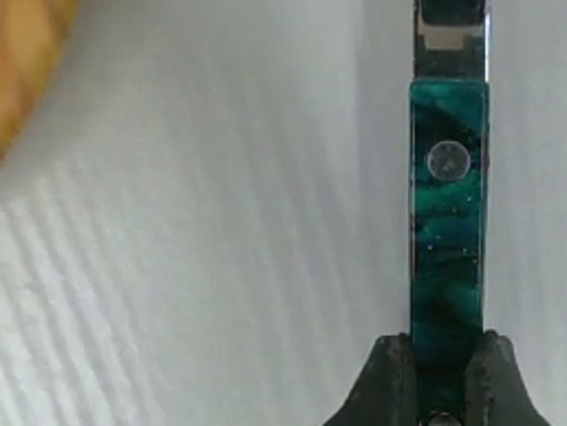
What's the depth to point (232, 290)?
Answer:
0.159 metres
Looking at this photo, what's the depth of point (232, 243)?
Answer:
0.156 metres
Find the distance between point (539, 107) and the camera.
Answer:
0.143 metres
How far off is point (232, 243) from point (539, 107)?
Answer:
0.059 metres
